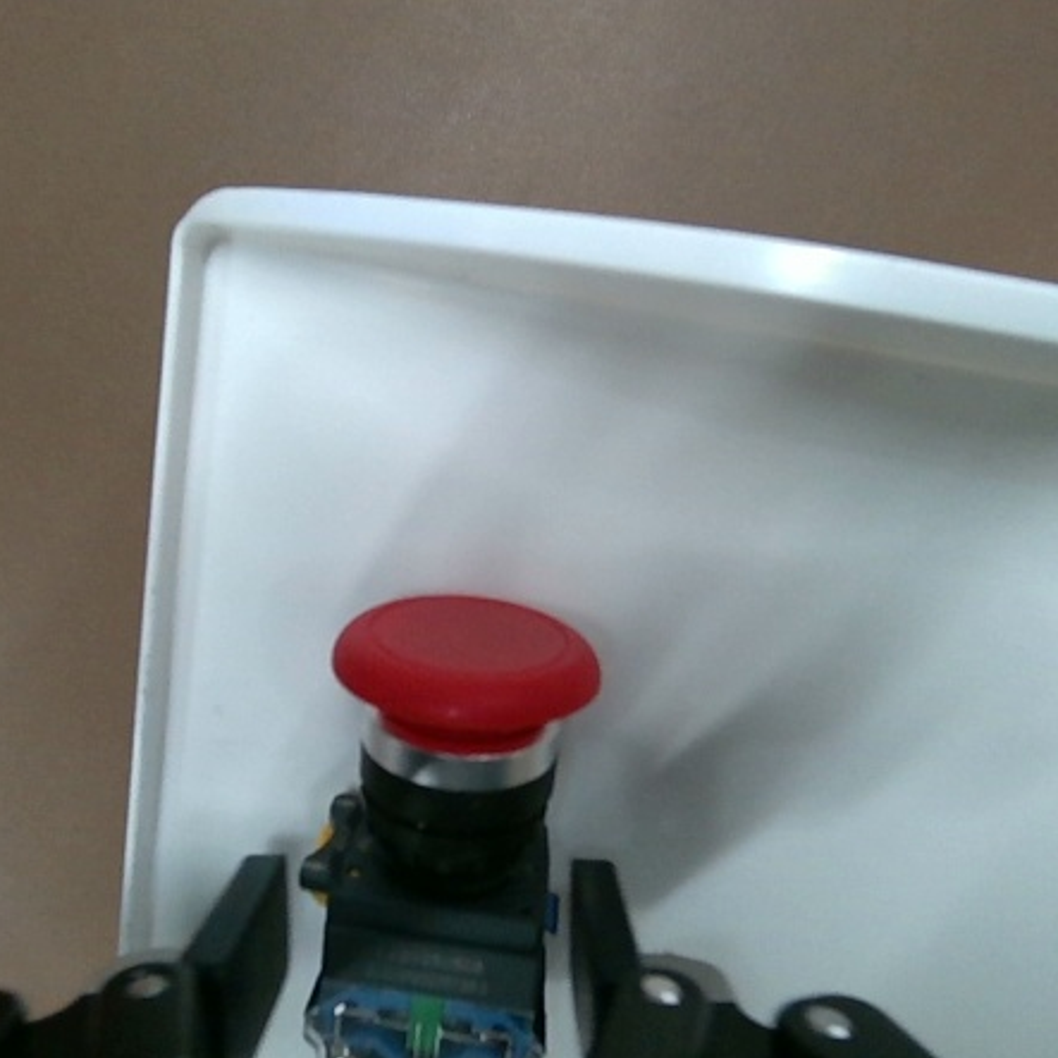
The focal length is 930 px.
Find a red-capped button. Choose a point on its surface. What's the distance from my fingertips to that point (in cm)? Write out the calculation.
Where the fingertips would meet: at (432, 911), depth ≈ 16.4 cm
Red-capped button: at (464, 672), depth ≈ 13.0 cm
Forward = object depth − fingertip depth = 13.0 − 16.4 = -3.4 cm
Right of the fingertips ≈ 0.7 cm
Down from the fingertips ≈ -4.6 cm
Straight-line distance = √(forward² + right² + down²) = √((-3.4)² + 0.7² + (-4.6)²) = 5.8 cm
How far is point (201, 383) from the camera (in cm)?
14.8
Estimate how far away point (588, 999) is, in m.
0.128
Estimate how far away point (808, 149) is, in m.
0.265
